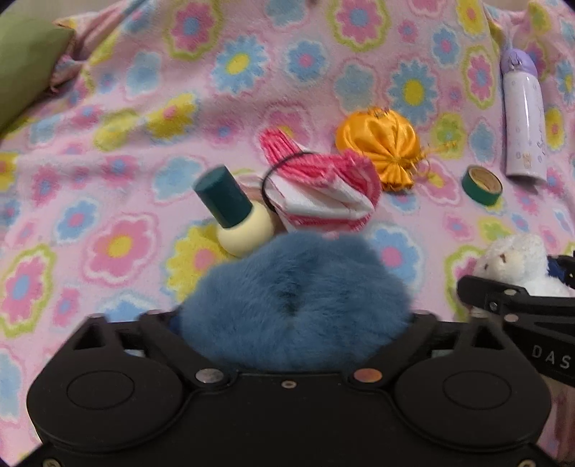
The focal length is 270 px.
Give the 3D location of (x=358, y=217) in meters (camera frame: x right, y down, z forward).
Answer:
(0.045, -0.011, 0.173)

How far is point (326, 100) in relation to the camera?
244mm

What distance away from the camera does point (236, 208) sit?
0.15 m

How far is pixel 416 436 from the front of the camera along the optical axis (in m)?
0.04

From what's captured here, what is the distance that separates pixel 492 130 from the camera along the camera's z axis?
0.813 ft

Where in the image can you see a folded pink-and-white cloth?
[323,194]

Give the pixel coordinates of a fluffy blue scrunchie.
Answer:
(295, 298)

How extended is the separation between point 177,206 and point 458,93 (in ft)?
1.05

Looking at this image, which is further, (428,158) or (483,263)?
(428,158)

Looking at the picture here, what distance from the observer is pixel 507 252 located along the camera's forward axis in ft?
0.39

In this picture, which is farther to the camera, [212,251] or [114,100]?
[114,100]

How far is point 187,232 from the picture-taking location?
180 mm

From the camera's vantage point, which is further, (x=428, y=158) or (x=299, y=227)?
(x=428, y=158)

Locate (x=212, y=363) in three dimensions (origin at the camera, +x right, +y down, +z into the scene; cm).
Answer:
(-2.1, 3.5, 6.4)

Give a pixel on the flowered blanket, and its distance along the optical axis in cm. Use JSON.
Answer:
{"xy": [108, 144], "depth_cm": 21.4}

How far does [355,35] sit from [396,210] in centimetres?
18.7

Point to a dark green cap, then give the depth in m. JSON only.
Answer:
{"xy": [237, 219], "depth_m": 0.154}

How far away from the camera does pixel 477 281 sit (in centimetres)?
12.6

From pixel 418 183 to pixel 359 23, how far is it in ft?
0.59

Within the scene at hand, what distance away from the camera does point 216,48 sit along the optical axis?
22.4cm

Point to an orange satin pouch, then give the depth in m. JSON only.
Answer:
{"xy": [381, 144], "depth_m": 0.213}

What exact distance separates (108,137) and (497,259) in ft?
1.12
